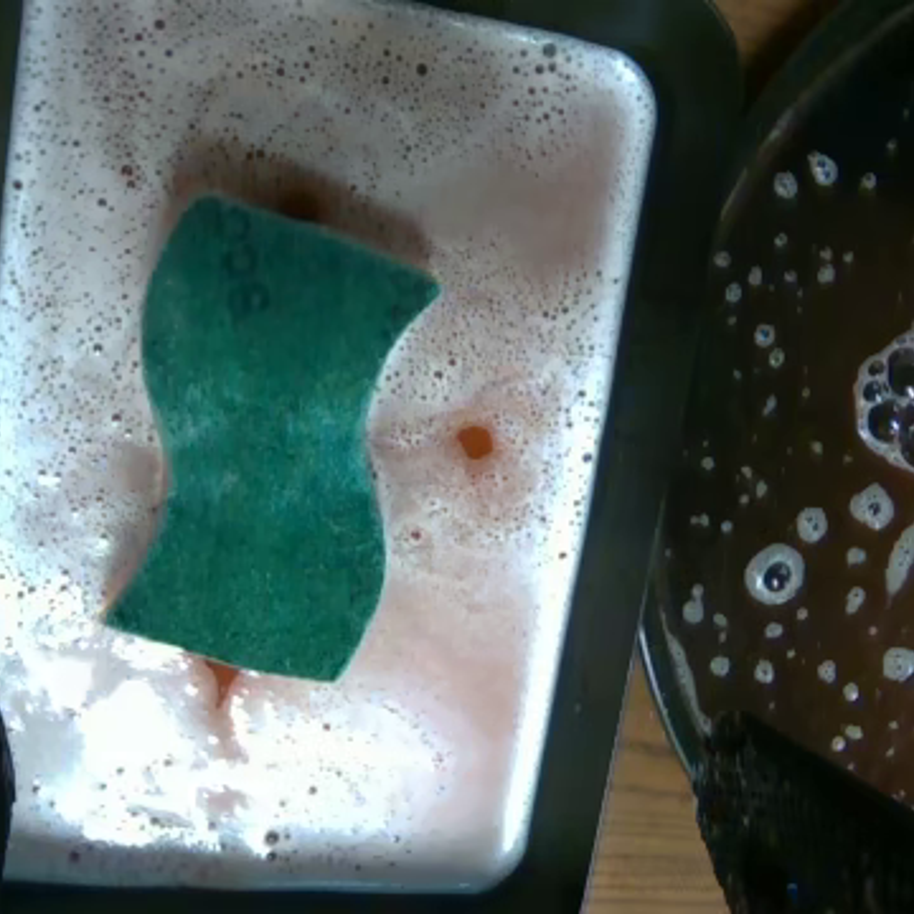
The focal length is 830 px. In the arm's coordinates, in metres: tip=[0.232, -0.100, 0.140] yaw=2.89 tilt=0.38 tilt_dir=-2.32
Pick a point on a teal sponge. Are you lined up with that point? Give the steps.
Teal sponge: pixel (275, 435)
Going straight down, the gripper lands at: (262, 530)
Offset right in the image ≈ 0.004 m
Offset up in the image ≈ 0.026 m
Image right, in the arm's axes = (cos(yaw), sin(yaw)) = (cos(2.89), sin(2.89)) = (-0.969, 0.249)
Image up, in the arm's axes = (-sin(yaw), cos(yaw)) = (-0.249, -0.969)
Move = offset right × image right + offset up × image up = 0.004 × (-0.969, 0.249) + 0.026 × (-0.249, -0.969) = (-0.010, -0.024) m
Target = tip + move = (0.232, -0.100) + (-0.010, -0.024) = (0.222, -0.124) m
Length of the move = √((-0.010)² + (-0.024)²) = 0.026 m
Lined up (within 0.02 m)? 0.026 ≥ 0.02, so no
